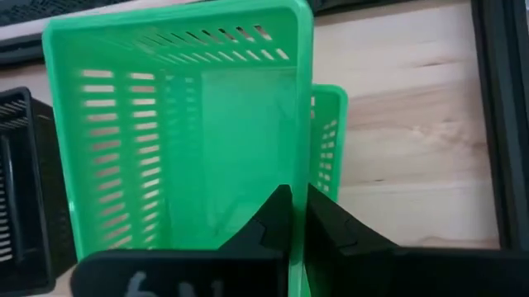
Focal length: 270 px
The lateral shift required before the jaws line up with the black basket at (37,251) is 9.3 in left.
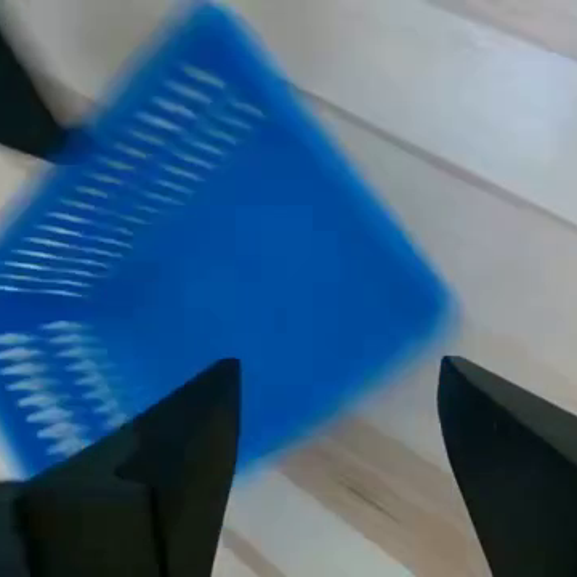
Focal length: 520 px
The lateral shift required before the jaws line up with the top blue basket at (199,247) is 2.0 in left.
